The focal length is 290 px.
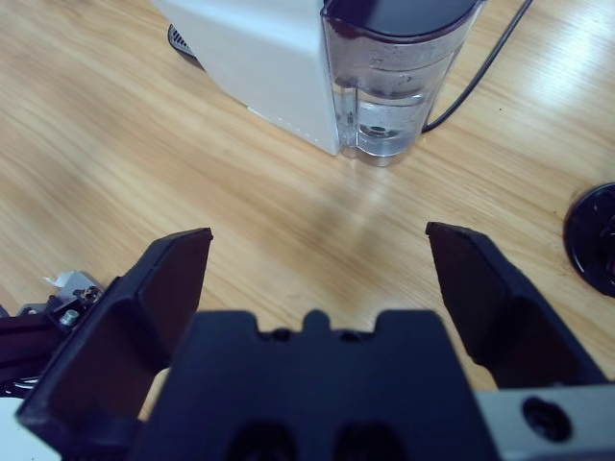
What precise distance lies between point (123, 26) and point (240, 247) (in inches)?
14.71

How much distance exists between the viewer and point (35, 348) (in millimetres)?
261

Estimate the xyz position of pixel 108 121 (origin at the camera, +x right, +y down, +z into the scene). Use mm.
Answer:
(-274, -162, 373)

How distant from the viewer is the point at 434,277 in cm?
28.5

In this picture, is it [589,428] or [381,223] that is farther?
[381,223]

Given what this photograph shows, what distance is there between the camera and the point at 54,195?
368 mm

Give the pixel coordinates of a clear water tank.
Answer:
[393, 81]

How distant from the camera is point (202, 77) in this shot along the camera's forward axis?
36.1cm

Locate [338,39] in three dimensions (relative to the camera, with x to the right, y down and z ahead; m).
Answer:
(0.013, -0.116, 0.161)

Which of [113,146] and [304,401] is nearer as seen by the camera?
[304,401]

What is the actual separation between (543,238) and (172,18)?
15.69 inches

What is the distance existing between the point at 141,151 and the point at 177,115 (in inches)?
2.49

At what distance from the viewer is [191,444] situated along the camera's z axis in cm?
3.9

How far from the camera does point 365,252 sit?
29.9 centimetres

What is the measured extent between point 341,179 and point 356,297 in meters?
0.13

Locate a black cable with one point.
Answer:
(486,63)

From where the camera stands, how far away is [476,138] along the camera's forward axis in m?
0.30

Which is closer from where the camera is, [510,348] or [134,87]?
[510,348]

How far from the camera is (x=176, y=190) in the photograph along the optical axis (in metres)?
0.34
